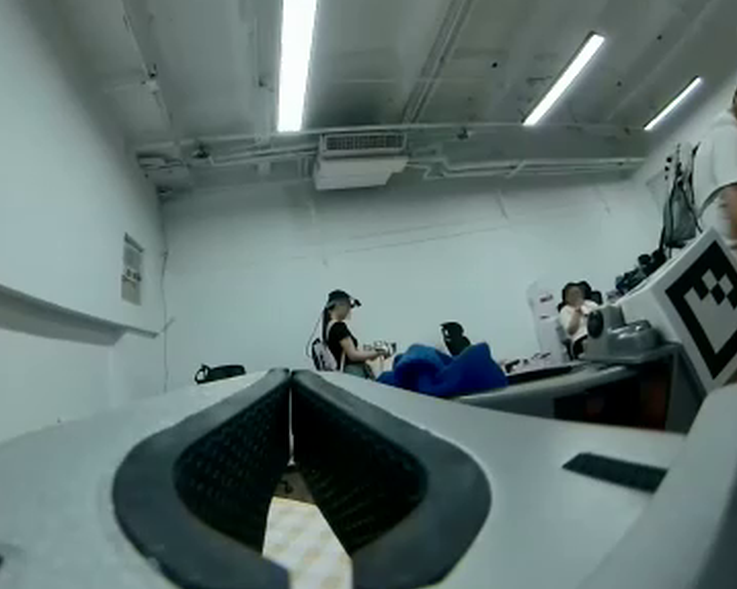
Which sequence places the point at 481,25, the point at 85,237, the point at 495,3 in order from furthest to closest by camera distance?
the point at 481,25 → the point at 495,3 → the point at 85,237

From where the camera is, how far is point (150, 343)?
7.925 ft

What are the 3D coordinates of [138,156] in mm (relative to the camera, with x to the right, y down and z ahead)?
(-2092, -1206, 2120)

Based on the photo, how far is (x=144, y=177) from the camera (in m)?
2.334

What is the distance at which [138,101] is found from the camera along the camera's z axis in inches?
63.32

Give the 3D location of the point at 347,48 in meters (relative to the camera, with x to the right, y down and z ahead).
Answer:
(-0.069, -2.060, 2.104)

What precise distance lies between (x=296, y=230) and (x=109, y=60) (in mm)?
2429

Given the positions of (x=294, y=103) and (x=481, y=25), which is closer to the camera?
(x=294, y=103)

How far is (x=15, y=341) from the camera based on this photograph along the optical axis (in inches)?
35.38

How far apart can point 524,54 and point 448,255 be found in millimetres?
2571

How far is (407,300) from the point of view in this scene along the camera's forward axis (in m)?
3.537

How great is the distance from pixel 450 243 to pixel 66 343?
385.6cm

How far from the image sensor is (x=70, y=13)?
0.743 m

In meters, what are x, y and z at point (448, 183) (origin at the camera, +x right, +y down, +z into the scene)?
(1.116, -1.431, 4.026)

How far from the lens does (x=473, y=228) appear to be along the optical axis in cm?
398.3

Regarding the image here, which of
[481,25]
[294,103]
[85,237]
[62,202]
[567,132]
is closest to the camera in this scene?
[62,202]

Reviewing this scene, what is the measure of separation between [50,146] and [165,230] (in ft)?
6.493

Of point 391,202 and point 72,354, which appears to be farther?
point 391,202

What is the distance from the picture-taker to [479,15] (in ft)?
7.360

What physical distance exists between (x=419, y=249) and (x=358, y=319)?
1119 mm

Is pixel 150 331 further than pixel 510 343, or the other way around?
pixel 510 343

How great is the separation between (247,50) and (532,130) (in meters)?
4.441

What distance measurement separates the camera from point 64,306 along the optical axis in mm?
1159
